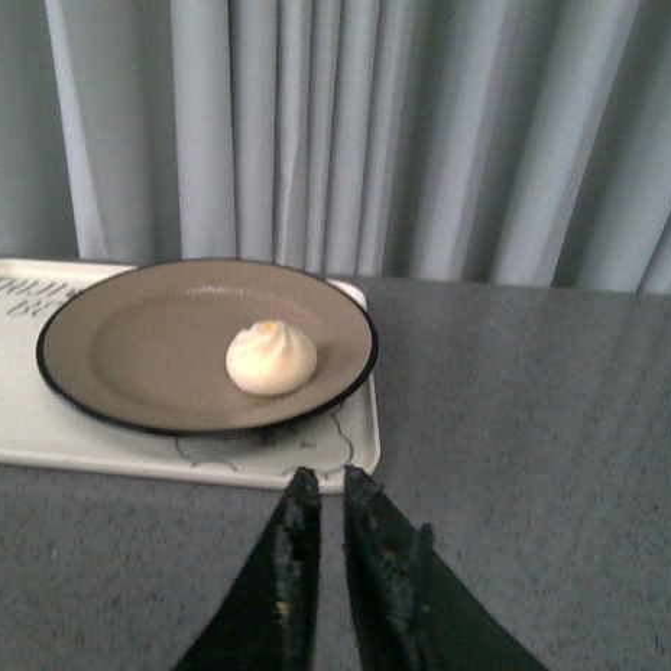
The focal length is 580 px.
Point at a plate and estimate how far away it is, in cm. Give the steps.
Position in the image: (133, 350)
Edges: (36, 347), (376, 347)
Size in the image = 376 - 36 = 340 px
True size ≈ 22.0 cm
Depth = focal length · true size / size in the image = 580 · 22.0 / 340 = 37.5 cm
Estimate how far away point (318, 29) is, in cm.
46.9
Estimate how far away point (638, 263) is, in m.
0.574
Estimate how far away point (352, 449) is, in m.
0.365
